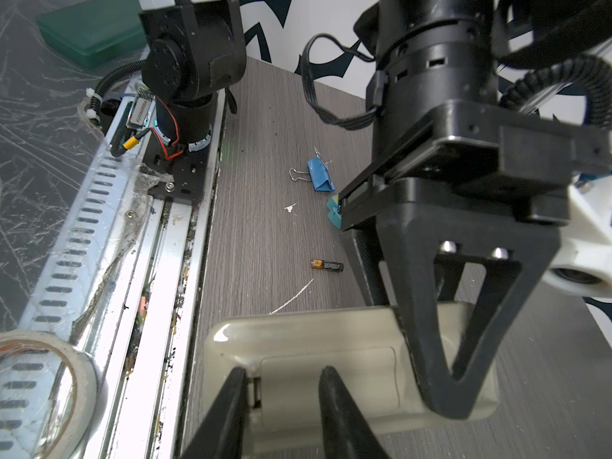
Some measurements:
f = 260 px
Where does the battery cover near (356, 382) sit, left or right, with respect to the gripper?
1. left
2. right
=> 2
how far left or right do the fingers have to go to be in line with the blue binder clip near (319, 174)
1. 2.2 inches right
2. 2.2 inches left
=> 1
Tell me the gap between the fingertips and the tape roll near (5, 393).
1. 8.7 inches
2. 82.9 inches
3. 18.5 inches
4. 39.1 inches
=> 1
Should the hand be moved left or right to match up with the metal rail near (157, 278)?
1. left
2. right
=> 1
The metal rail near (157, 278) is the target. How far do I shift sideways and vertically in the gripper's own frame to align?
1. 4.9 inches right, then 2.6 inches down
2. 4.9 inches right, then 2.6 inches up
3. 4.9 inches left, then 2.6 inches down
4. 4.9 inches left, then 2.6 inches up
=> 3
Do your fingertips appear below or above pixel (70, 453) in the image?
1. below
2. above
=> 2
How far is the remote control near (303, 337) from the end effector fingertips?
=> 0.7 inches.
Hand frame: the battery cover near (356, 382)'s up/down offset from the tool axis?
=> 0.3 inches down.
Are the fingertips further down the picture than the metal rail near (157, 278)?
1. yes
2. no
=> 1
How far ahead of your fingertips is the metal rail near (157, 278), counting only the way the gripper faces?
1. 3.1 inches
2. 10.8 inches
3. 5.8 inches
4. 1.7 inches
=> 3
